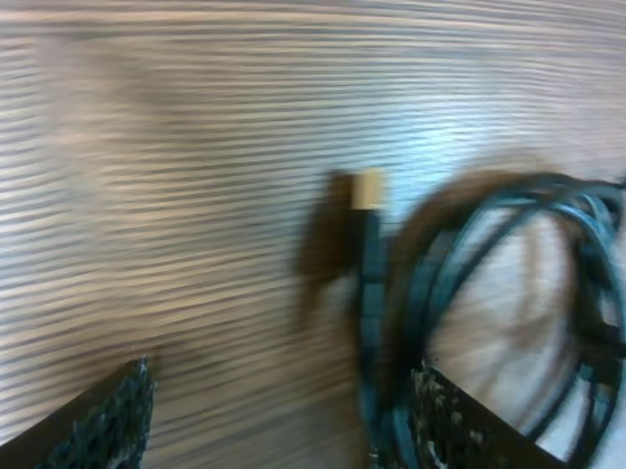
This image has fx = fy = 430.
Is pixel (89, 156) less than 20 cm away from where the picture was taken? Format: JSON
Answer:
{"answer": true}
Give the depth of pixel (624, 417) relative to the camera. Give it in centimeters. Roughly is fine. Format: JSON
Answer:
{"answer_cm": 23}
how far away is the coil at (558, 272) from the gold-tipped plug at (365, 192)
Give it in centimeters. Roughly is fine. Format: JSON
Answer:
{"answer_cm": 11}
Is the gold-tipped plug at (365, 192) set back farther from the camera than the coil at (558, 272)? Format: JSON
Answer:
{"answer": false}
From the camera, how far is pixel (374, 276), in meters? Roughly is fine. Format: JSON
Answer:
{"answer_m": 0.13}
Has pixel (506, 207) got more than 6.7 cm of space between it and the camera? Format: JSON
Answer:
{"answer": true}
